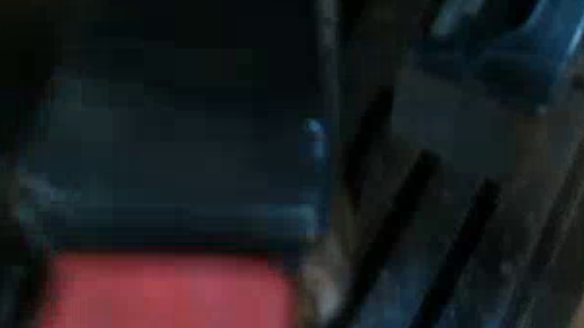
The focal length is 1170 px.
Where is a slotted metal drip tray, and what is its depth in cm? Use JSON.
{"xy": [462, 222], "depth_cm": 25.6}
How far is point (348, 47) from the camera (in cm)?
28.2
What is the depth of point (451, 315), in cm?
24.3
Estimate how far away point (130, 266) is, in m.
0.09
